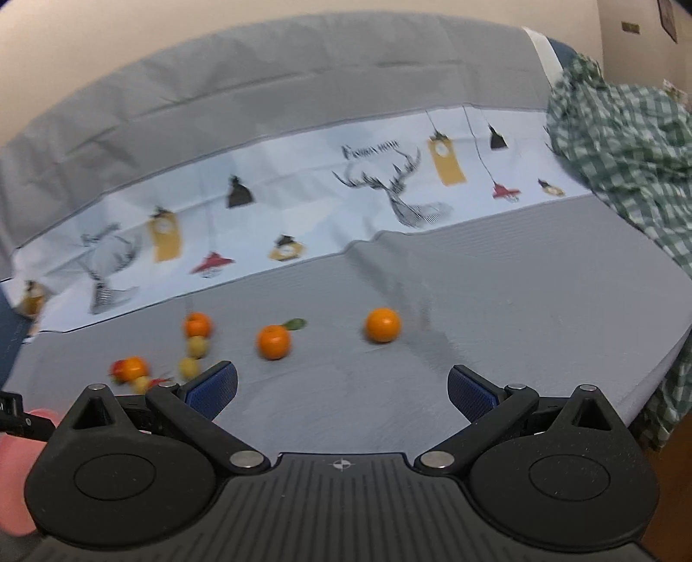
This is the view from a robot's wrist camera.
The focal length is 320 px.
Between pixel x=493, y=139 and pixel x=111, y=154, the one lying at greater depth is pixel x=493, y=139.
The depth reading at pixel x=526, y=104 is 69.0 cm.
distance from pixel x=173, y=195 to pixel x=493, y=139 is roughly 72.4 cm
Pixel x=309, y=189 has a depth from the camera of 61.9 cm.
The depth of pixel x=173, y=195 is 56.4 cm.
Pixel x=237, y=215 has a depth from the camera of 60.2 cm.
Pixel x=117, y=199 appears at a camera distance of 52.2 cm.
